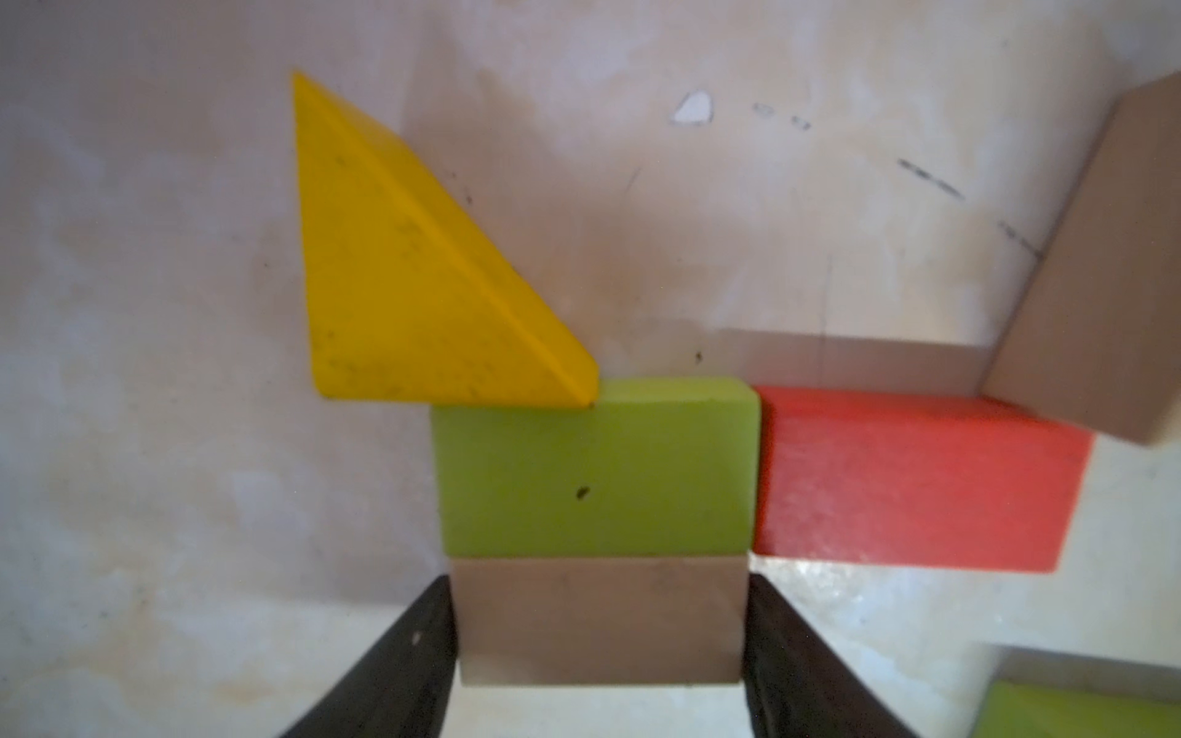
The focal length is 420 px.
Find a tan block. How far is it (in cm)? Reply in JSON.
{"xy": [560, 621], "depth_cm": 8.4}
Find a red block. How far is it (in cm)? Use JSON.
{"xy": [912, 480], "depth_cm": 7.6}
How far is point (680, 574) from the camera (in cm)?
8.2
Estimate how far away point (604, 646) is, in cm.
8.5
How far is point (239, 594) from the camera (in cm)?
10.1
